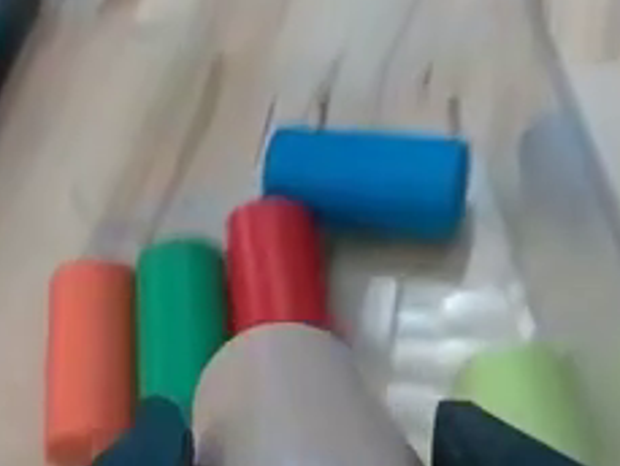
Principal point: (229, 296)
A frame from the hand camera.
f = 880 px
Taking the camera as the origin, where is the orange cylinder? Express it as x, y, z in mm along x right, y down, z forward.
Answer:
(-41, 16, 263)
